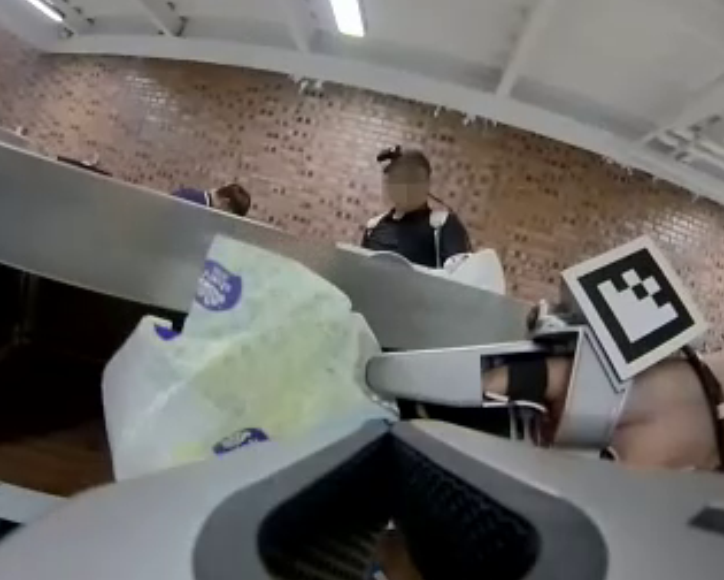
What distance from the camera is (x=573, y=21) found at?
5.157 ft

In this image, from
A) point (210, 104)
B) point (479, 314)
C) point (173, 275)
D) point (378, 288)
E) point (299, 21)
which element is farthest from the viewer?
point (210, 104)

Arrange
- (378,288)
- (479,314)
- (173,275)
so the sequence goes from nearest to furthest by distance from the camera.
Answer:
(173,275) < (378,288) < (479,314)

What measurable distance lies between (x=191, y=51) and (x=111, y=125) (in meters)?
1.016

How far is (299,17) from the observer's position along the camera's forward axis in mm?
2162

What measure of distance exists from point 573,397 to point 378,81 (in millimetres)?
2892

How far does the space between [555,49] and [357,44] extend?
61.17 inches

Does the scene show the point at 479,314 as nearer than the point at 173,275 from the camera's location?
No

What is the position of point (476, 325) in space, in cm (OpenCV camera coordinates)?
(12.9, 4.1, 38.3)

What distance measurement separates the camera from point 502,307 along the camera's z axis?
39.6 cm

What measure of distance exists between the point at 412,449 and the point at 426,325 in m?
0.265

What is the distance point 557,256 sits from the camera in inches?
97.17

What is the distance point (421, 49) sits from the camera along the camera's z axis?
93.25 inches

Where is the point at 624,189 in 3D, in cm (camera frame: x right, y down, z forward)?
(218.6, -79.2, 241.2)

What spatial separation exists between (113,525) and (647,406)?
0.730 ft

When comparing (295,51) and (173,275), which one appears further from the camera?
(295,51)

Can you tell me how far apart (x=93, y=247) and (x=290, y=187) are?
2.457m

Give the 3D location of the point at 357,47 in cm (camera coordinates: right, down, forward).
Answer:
(-4.2, -200.7, 248.0)

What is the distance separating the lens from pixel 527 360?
179mm

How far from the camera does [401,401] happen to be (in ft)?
0.666

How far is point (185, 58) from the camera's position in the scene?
100.59 inches

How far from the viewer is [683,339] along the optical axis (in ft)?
0.461
